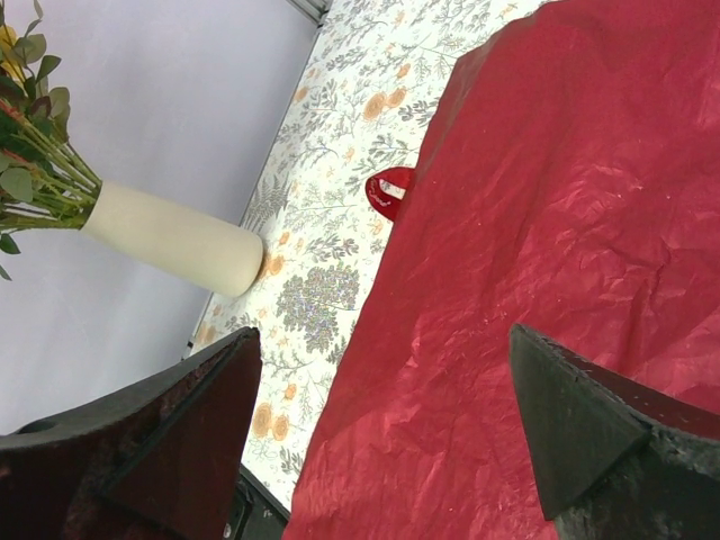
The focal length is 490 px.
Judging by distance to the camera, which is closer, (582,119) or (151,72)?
(582,119)

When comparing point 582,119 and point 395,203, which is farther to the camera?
point 395,203

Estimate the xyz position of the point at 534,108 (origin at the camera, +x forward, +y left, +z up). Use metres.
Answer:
(0.393, -0.144, 0.133)

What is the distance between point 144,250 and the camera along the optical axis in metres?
0.60

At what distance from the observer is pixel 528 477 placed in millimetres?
311

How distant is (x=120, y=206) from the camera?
22.78 inches

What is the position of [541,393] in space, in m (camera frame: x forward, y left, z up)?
(0.114, -0.044, -0.030)

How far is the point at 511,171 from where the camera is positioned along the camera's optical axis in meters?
0.40

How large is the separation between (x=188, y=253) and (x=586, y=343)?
488 millimetres

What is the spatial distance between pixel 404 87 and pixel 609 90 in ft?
0.92

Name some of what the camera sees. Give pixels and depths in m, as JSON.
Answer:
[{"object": "white vase", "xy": [176, 239], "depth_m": 0.615}]

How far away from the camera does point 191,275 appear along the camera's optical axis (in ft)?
2.12

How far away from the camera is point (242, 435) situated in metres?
0.13

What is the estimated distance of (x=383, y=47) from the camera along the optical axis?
25.67 inches

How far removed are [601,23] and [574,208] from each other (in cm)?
15.0

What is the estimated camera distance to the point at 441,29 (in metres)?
0.57

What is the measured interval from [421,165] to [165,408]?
0.44 metres

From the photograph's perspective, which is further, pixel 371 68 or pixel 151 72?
pixel 151 72
